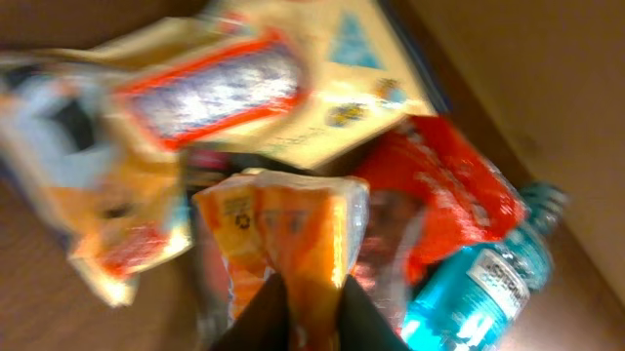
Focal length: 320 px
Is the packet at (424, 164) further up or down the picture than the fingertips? up
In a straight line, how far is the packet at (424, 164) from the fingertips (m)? 0.131
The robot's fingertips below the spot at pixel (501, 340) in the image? no
